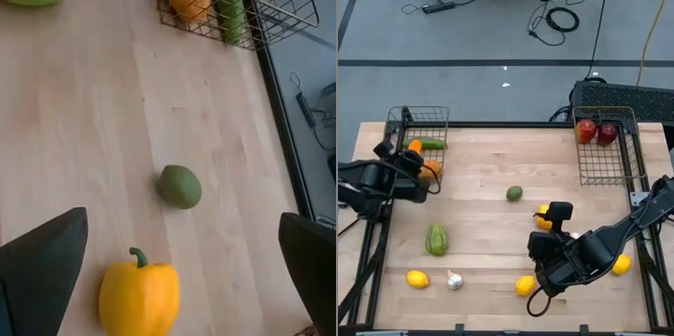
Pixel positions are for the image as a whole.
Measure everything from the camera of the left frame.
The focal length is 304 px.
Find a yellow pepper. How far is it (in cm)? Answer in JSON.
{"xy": [139, 299], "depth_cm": 27.1}
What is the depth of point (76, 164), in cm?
34.4
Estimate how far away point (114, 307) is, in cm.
27.7
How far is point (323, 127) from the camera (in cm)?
248.7
